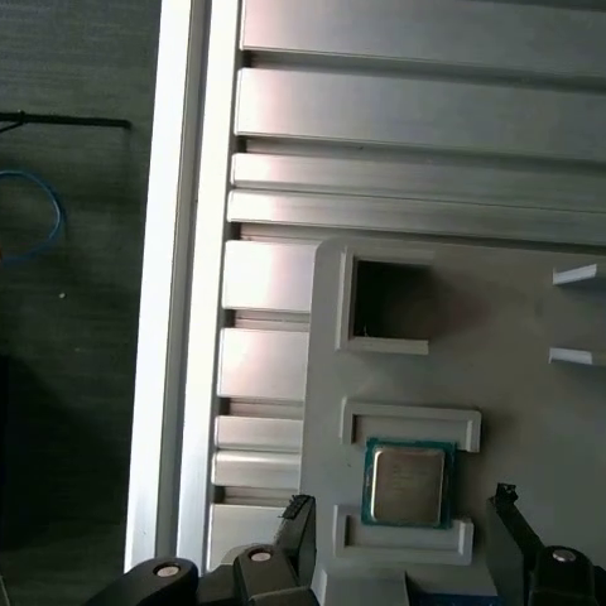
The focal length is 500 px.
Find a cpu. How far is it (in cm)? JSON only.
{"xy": [407, 482], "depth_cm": 20.6}
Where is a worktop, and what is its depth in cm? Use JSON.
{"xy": [475, 128], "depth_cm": 23.0}
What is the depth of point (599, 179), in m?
0.232
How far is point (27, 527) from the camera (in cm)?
105.2
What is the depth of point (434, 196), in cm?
23.1
